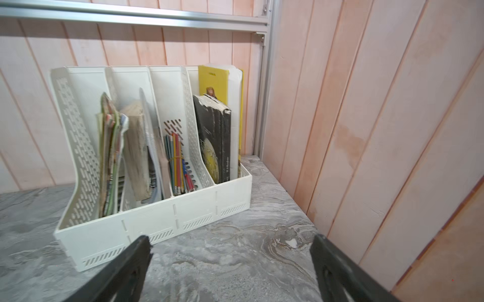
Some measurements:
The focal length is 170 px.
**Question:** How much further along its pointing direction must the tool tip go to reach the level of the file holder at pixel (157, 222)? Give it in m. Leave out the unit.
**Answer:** 0.143

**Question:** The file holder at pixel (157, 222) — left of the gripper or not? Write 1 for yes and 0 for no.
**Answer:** 1

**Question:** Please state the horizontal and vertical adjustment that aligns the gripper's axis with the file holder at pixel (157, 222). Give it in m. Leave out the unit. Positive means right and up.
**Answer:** -0.132, -0.146

